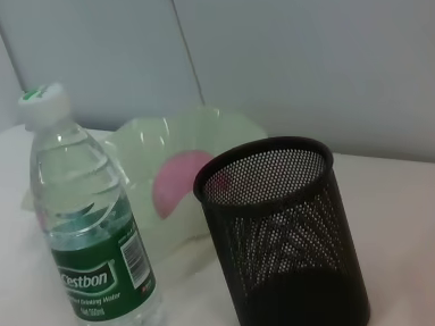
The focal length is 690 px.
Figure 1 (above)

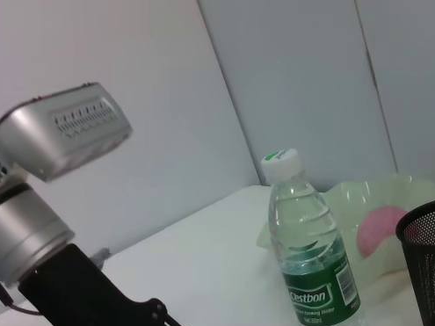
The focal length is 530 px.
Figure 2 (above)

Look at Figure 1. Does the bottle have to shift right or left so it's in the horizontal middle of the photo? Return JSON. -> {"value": "right"}
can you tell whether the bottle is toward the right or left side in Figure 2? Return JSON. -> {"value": "right"}
